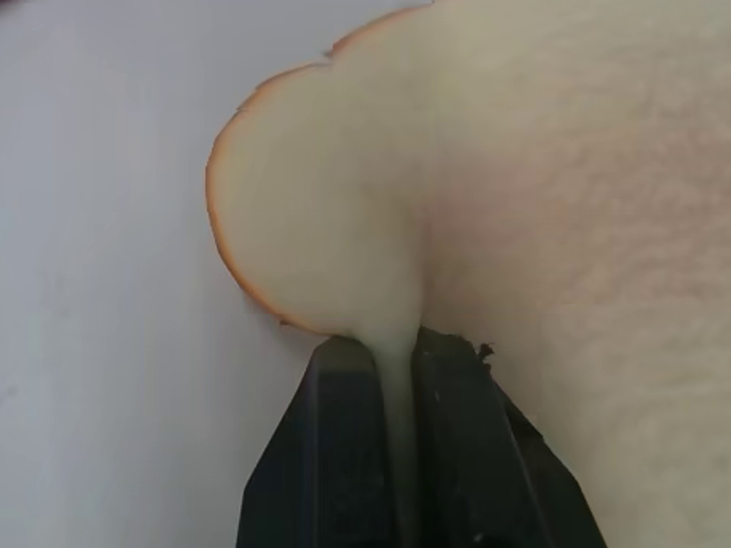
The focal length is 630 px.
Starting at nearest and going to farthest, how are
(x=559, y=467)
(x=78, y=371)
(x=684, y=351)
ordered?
1. (x=559, y=467)
2. (x=684, y=351)
3. (x=78, y=371)

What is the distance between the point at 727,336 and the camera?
9.0 centimetres

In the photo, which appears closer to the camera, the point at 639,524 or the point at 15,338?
the point at 639,524

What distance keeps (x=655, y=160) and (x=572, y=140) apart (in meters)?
0.013

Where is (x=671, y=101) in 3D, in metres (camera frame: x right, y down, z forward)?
(0.047, -0.027, 0.100)

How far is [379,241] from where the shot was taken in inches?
3.77

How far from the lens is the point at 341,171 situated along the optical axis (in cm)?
9.8

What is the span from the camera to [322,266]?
0.094 metres

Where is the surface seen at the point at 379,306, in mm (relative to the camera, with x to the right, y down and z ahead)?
(2, 5, 92)

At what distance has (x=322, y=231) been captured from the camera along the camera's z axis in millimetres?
96

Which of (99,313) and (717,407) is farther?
(99,313)

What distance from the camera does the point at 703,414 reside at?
87mm

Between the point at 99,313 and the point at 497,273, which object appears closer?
the point at 497,273

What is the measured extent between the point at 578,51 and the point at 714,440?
2.44 inches

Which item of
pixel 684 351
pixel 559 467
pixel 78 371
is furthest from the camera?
pixel 78 371

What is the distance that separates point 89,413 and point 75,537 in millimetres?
25

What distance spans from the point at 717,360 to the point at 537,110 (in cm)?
4.6

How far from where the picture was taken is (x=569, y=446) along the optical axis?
0.089 metres

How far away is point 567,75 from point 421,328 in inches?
1.87

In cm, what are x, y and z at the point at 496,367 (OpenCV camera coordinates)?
(1.9, 1.4, 9.4)

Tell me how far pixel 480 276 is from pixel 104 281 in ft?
0.267

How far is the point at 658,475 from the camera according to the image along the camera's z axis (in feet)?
0.281

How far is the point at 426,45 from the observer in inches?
4.21
